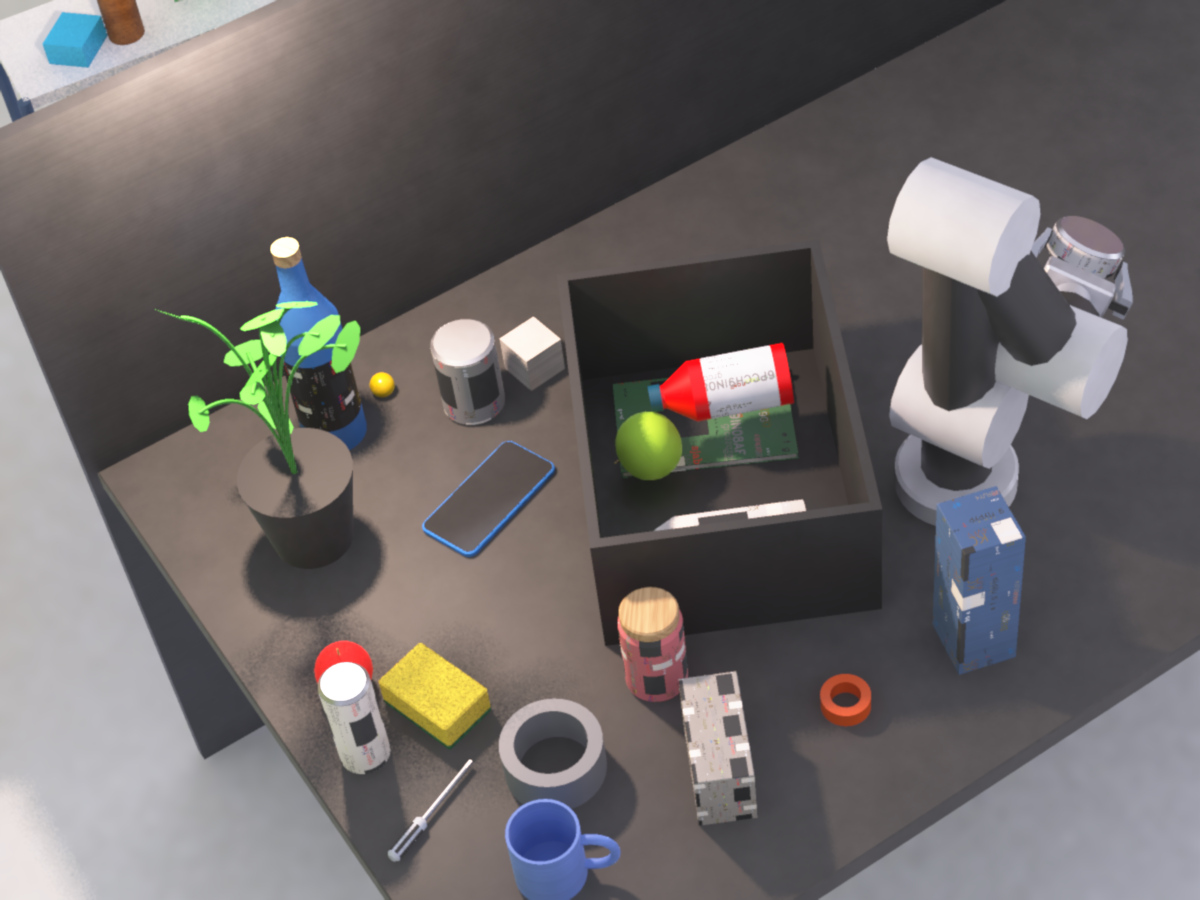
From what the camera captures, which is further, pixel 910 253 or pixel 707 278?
pixel 707 278

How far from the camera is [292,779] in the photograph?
3.073 m

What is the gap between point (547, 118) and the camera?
2.708 metres

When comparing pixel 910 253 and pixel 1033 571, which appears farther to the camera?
pixel 1033 571

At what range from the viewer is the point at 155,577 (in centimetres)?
282.1

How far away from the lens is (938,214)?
2.158 metres

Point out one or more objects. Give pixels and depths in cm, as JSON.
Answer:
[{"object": "box", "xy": [718, 748], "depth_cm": 221.2}]

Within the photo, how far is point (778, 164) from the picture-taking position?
2876 millimetres

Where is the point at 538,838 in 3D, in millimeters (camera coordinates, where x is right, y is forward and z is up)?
(-62, 2240, -389)

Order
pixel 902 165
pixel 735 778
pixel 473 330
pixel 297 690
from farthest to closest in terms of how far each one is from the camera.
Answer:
pixel 902 165 > pixel 473 330 > pixel 297 690 > pixel 735 778

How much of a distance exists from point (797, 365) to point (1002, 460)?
0.954 feet

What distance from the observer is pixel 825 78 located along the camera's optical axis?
9.693 feet

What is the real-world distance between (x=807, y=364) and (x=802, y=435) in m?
0.111

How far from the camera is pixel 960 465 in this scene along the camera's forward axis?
2422mm

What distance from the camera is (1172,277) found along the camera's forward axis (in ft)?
8.801

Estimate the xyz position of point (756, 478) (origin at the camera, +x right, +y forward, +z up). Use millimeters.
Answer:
(177, 2534, -32)

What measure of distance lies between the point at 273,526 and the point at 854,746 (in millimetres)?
671

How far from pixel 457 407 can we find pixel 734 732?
588 mm
